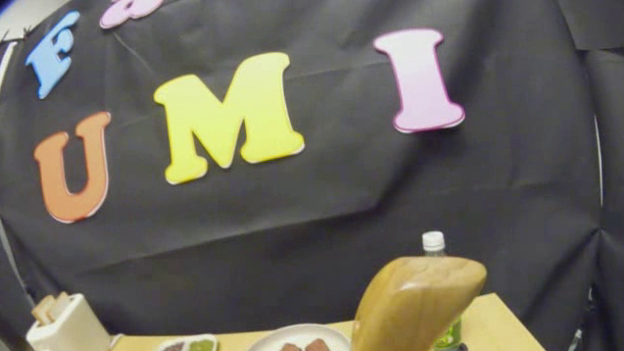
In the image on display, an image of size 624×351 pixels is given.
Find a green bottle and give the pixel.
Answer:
(451, 338)

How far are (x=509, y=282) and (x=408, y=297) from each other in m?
0.754

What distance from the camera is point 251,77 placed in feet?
2.276

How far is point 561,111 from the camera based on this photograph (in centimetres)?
58.2

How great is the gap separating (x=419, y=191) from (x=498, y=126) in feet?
0.850

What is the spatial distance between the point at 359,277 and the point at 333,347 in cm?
24.6

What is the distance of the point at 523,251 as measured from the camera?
61.0 centimetres

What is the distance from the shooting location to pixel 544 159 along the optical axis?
601mm

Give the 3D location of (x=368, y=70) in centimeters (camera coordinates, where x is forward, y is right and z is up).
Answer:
(66.4, 11.4, 27.3)

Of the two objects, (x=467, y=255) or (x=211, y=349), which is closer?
(x=211, y=349)

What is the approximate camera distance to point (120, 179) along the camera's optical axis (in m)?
0.706

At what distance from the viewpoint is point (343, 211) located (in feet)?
2.186

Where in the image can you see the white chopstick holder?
(68,338)

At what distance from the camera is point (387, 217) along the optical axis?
66.2cm

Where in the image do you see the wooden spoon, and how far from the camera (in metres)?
(406, 324), 0.072 metres

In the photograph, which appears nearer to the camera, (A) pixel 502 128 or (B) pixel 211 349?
(B) pixel 211 349

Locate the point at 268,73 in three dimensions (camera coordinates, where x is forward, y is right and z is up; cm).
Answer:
(69.1, -10.7, 27.2)

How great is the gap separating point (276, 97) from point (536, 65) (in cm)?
63.2

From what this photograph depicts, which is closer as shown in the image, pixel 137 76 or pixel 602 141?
pixel 602 141

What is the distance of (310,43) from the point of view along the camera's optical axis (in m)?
0.681
